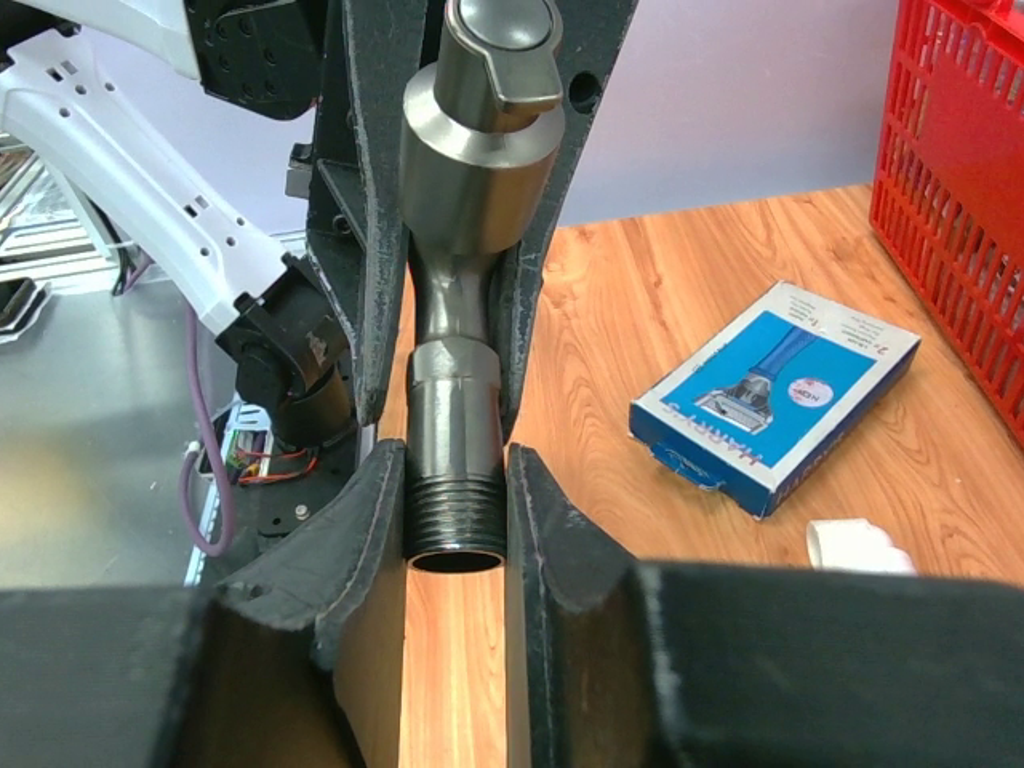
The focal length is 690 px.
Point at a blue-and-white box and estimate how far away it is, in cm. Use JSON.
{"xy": [776, 396], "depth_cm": 48.2}
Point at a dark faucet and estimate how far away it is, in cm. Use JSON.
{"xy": [477, 162], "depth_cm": 11.4}
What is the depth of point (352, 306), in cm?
18.2
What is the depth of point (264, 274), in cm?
44.5
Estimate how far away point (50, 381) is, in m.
0.661
